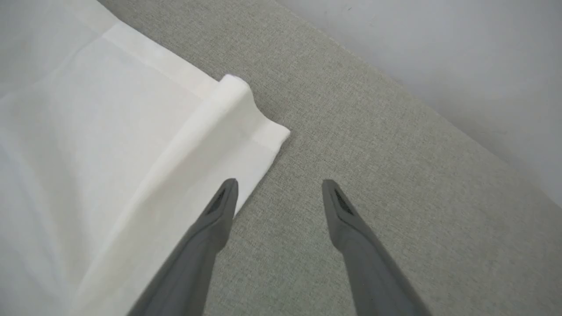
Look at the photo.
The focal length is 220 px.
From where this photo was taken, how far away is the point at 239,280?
5.4 in

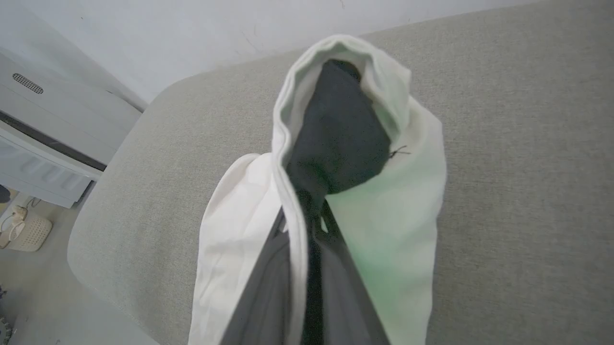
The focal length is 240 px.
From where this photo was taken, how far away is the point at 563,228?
6.0 in

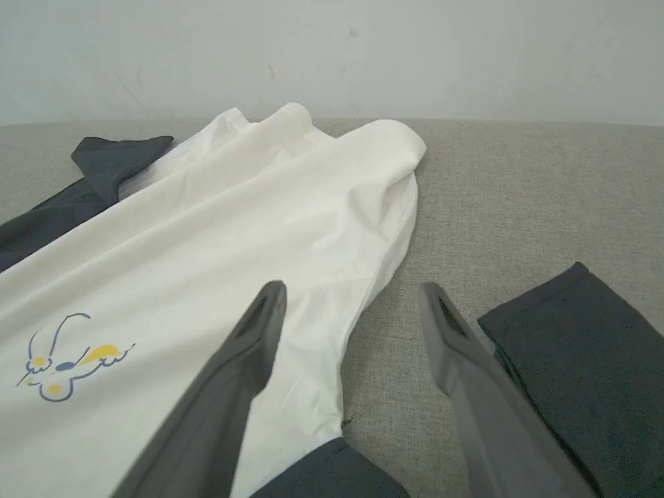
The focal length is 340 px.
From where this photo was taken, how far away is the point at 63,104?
25.1 in

